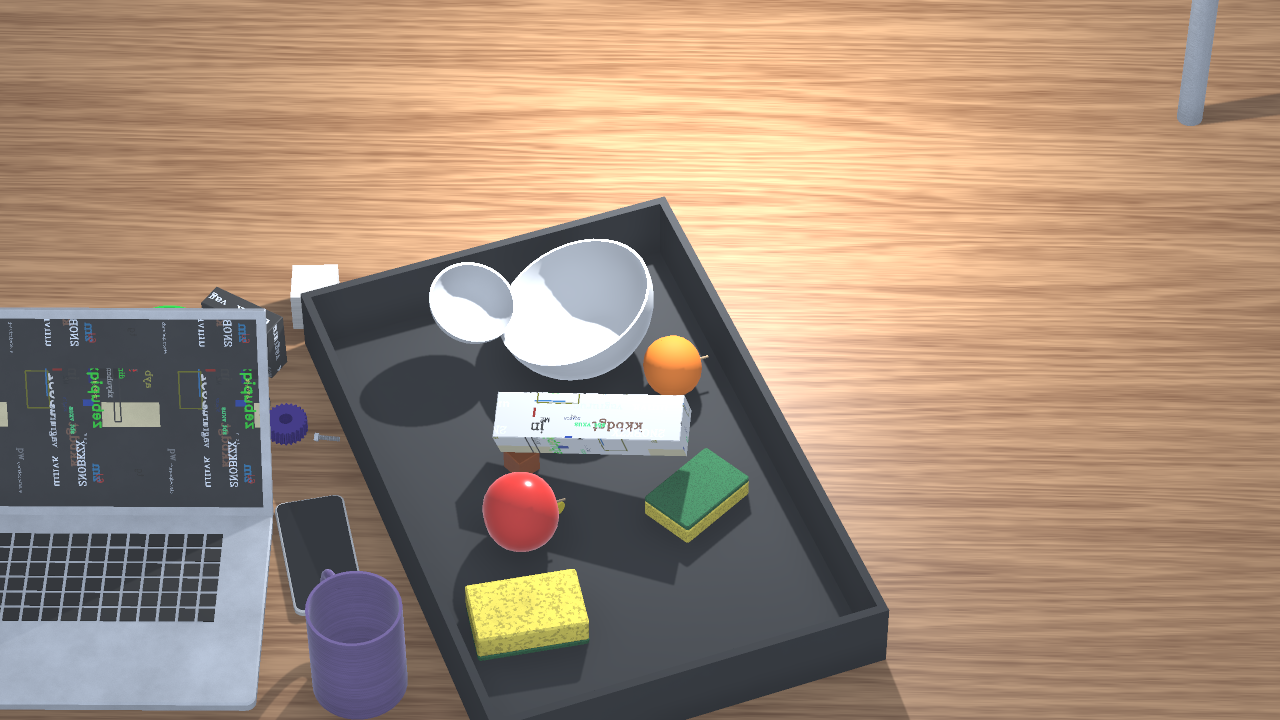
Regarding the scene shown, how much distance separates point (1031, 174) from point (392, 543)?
84.9 cm

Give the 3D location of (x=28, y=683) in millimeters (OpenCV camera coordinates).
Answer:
(-586, 310, 3789)

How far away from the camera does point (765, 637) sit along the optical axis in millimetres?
3837

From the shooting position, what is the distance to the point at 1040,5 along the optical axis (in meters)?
4.465

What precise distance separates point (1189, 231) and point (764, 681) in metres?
0.783

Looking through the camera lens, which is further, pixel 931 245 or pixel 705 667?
pixel 931 245

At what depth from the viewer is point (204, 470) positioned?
391.4 centimetres

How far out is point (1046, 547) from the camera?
12.854 feet

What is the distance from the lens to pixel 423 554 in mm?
3816

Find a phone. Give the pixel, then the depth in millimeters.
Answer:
[314, 543], 3913 millimeters

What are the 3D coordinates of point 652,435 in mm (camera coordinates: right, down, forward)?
(12, 74, 3900)

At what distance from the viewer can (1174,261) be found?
4188 mm

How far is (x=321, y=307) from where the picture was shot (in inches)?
160.14

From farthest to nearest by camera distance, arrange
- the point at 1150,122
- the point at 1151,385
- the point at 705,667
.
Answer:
the point at 1150,122, the point at 1151,385, the point at 705,667

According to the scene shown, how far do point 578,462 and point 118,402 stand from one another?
0.467m

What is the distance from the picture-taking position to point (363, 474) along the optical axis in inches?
156.67

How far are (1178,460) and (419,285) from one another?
31.48 inches

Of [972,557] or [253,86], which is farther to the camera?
[253,86]
